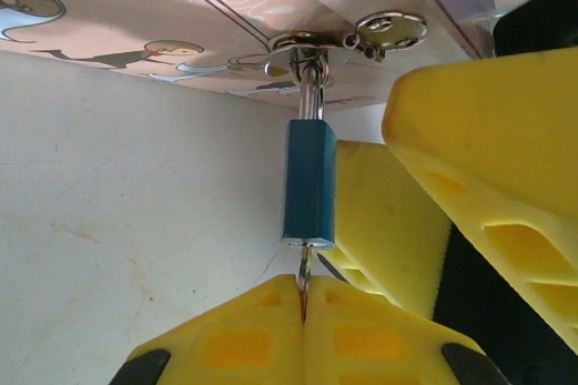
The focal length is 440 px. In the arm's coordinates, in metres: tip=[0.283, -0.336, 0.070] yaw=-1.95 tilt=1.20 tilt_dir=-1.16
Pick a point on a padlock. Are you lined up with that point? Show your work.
Padlock: at (310, 181)
Where the gripper would land if lowered straight down: (304, 299)
Error right in the picture ≈ -0.012 m
Error up in the picture ≈ 0.023 m
Picture right, in the arm's axes = (cos(yaw), sin(yaw)) = (cos(-1.95), sin(-1.95)) = (-0.370, -0.929)
Picture up, in the arm's axes = (-sin(yaw), cos(yaw)) = (0.929, -0.370)
Move = error right × picture right + error up × picture up = -0.012 × (-0.370, -0.929) + 0.023 × (0.929, -0.370) = (0.026, 0.003) m
Target = tip + move = (0.283, -0.336) + (0.026, 0.003) = (0.309, -0.333) m
Length of the move = √(0.026² + 0.003²) = 0.026 m
Lined up (within 0.02 m)? 0.026 ≥ 0.02, so no
